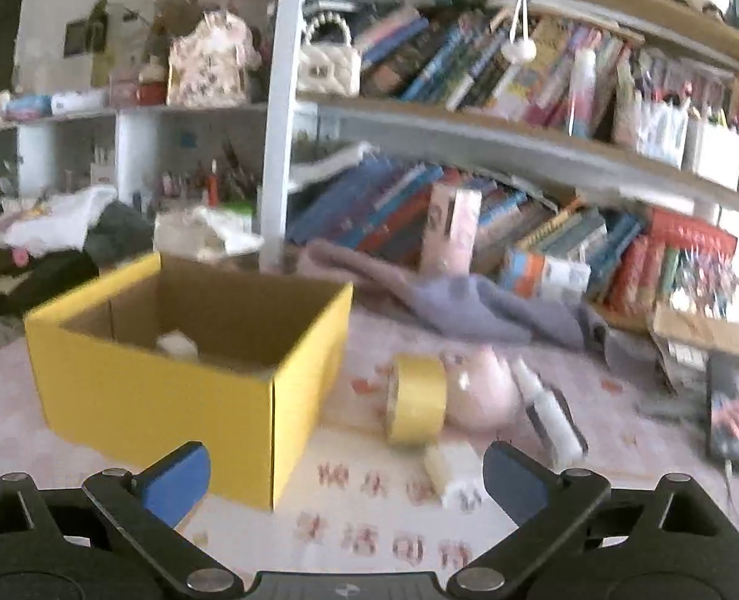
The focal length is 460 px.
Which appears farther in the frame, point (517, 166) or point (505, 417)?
point (517, 166)

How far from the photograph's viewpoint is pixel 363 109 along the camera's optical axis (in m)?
0.71

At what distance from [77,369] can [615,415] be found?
1.919 feet

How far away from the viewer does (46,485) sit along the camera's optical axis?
0.28m

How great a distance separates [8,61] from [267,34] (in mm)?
1164

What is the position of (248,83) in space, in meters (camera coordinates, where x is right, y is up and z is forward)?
(-0.209, 0.390, 0.735)

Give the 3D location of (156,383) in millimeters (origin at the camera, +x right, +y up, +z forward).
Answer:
(-146, -56, 288)

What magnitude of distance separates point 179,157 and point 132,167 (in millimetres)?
168

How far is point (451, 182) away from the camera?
2.531 feet

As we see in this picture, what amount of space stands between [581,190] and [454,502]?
0.66 meters

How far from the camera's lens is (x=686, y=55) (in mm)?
603

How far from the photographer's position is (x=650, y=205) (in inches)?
29.33

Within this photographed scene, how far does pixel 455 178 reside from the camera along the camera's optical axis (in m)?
0.77

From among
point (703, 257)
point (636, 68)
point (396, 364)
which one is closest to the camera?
point (396, 364)

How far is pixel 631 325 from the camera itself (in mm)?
720

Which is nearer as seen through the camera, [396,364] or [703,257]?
[396,364]

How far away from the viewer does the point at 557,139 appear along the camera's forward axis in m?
0.66
